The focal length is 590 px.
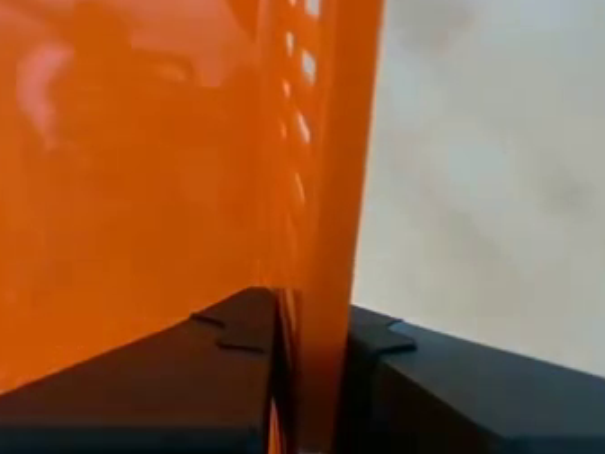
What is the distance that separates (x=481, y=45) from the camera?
1.329 ft

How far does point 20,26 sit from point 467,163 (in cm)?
30.5

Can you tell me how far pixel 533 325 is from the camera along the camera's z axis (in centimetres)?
38.7

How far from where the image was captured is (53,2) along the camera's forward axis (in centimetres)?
17.0

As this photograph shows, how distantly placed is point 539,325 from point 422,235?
9.0 centimetres

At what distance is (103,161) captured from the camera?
183 millimetres

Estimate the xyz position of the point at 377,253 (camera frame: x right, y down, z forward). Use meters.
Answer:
(0.050, 0.018, 0.421)

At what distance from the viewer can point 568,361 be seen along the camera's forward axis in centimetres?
38.0

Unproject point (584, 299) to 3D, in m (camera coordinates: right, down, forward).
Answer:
(0.168, 0.044, 0.378)

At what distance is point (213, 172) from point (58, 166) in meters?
0.052

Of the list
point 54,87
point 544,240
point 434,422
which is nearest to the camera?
point 434,422

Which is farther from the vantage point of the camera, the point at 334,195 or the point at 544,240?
the point at 544,240

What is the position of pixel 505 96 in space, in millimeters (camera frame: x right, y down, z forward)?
(130, -85, 399)

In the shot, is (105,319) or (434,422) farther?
(105,319)

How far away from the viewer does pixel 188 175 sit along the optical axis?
0.184 m

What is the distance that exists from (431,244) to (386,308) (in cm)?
5.4

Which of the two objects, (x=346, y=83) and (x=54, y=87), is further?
(x=54, y=87)

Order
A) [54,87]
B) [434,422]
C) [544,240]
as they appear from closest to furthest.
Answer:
[434,422] → [54,87] → [544,240]

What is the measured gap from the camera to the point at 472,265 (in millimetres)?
400

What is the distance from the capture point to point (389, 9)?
42.7 cm

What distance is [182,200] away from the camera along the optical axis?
18.6 cm

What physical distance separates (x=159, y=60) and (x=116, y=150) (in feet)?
0.105
